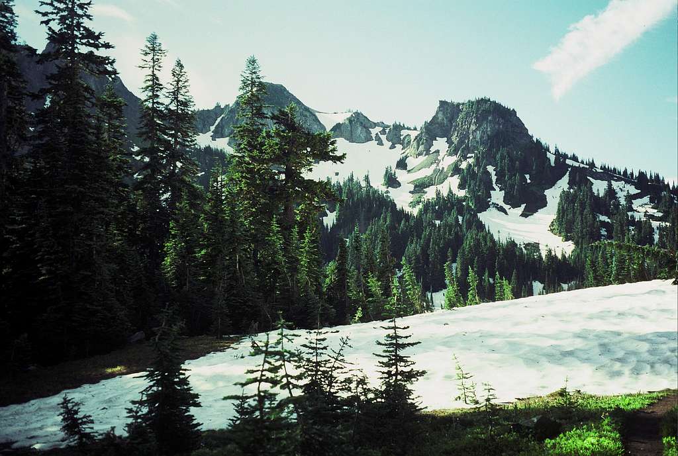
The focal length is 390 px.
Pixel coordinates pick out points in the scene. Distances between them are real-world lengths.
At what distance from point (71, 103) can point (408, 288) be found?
5430cm

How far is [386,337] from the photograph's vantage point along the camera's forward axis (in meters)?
10.6

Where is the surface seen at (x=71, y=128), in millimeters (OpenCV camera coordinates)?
(-15151, -5618, 22078)

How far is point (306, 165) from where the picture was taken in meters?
30.4

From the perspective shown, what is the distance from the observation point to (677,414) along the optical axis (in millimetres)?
9000

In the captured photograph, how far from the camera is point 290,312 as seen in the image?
2930cm

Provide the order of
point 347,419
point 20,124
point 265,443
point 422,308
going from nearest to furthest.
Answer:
point 265,443, point 347,419, point 20,124, point 422,308

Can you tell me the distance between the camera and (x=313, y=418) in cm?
767

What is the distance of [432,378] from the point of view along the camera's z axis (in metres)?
16.2

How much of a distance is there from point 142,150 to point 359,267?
50164mm

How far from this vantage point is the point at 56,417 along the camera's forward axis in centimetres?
1232

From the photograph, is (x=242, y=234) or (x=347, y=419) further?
(x=242, y=234)

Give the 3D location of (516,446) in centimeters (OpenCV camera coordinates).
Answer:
(417, 514, 919)

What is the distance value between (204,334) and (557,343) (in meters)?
20.2

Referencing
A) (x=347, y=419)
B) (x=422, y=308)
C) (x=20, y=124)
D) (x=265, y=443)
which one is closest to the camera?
(x=265, y=443)

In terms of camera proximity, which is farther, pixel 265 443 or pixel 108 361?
pixel 108 361

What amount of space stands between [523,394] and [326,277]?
27.2 meters

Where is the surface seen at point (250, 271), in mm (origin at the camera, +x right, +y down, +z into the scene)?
(-6724, 3274, 29688)

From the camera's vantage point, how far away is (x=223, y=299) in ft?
81.8

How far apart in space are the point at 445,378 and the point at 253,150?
22.9m

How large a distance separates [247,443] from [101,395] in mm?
11748

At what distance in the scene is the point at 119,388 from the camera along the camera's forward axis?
48.9ft
